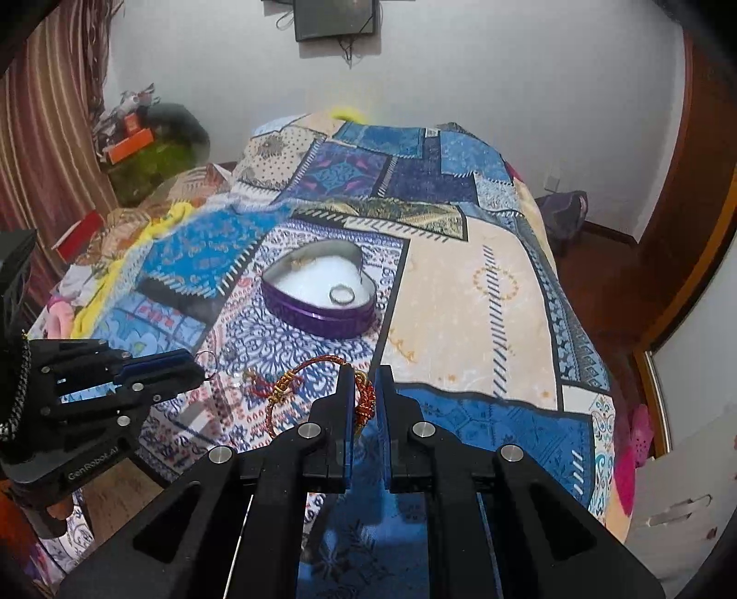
The spot at (254, 516) and the spot at (228, 334): how much farther off is the second one? Roughly is fine. Say it as you would aloud. Nineteen centimetres.
The spot at (460, 116) is less than 70 centimetres from camera, true? Nope.
Tell me the distance from the viewpoint to the spot at (353, 60). Roughly is fine. Say it as you would aloud. One hundred two centimetres.
Looking at this photo, what's the depth of the spot at (465, 88)? Roughly is fine. Say it as you would aloud. One hundred three centimetres.
